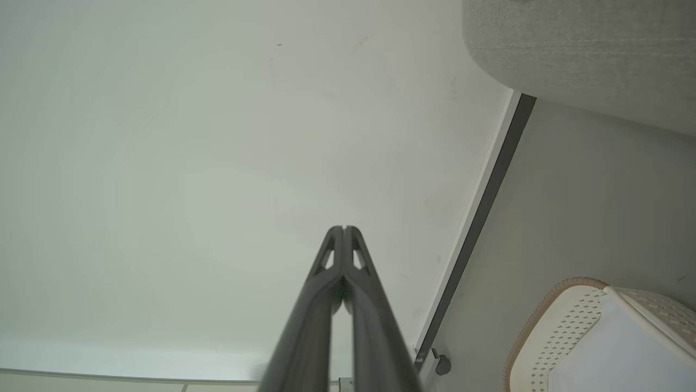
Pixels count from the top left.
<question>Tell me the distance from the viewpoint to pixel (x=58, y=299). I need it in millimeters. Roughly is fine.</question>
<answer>Approx. 838 mm.</answer>
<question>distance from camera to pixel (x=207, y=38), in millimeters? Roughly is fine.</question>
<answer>Approx. 512 mm.</answer>
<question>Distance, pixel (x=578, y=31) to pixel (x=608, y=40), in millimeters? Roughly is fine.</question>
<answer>Approx. 25 mm.</answer>
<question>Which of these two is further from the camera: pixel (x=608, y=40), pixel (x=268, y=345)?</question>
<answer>Pixel (x=268, y=345).</answer>
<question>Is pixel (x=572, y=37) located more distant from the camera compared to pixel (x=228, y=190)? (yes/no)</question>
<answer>No.</answer>
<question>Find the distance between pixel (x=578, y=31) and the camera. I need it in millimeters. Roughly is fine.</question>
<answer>Approx. 178 mm.</answer>
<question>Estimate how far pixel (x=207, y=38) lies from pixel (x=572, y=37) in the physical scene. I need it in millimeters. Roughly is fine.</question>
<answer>Approx. 592 mm.</answer>
